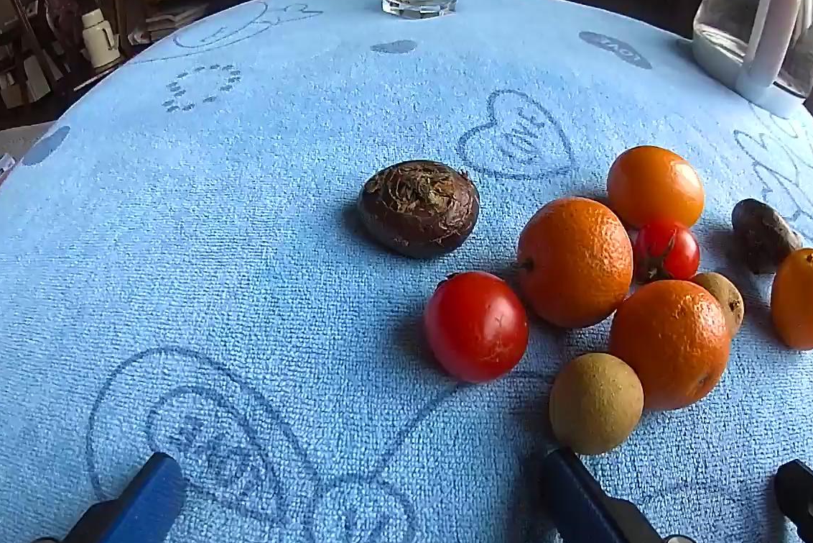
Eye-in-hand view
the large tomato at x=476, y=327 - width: 1 inch
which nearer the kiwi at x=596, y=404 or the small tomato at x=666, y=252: The kiwi
